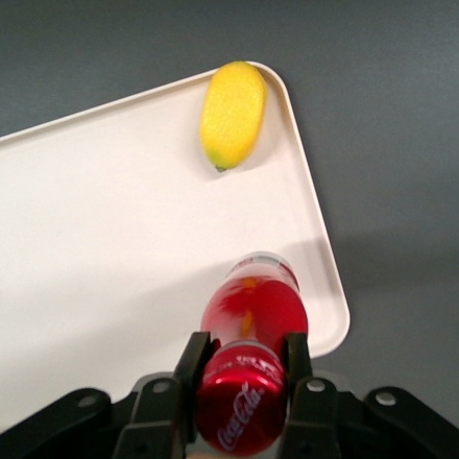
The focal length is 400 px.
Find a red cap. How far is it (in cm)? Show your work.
Location: (241, 395)
Endpoints: (196, 398), (286, 398)
Apparent size = 286 - 196 = 90 px
True size ≈ 2.6 cm
Depth = focal length · true size / apparent size = 400 · 2.6 / 90 = 11.6 cm
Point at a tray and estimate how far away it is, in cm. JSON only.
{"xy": [89, 231], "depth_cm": 36.1}
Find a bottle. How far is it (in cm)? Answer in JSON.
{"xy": [250, 314], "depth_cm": 16.0}
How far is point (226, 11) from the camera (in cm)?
33.5
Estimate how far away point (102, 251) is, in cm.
36.3
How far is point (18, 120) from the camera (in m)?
0.348
